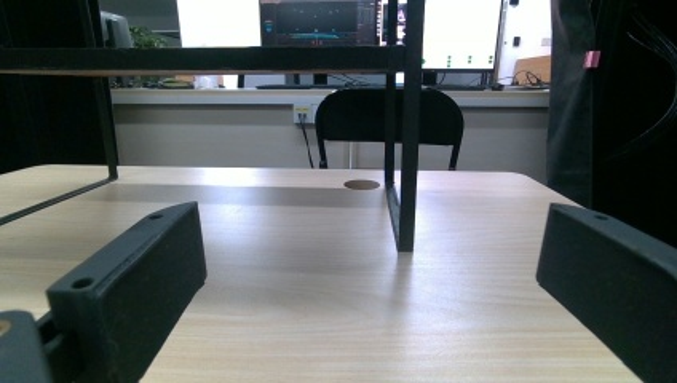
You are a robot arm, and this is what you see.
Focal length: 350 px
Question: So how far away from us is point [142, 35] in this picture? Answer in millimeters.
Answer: Depth: 3994 millimetres.

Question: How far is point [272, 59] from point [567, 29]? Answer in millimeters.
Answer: That's roughly 1290 millimetres.

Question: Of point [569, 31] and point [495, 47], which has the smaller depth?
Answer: That would be point [569, 31].

